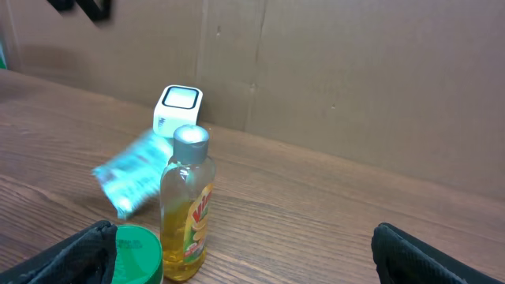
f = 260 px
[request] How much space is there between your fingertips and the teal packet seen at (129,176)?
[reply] about 29.2cm
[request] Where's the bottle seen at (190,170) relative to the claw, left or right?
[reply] left
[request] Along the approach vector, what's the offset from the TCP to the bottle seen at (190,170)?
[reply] about 12.1cm
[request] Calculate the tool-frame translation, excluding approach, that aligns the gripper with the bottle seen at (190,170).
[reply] 5.3cm to the left / 4.6cm down
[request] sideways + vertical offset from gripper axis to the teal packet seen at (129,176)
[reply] 16.2cm to the left / 11.3cm down
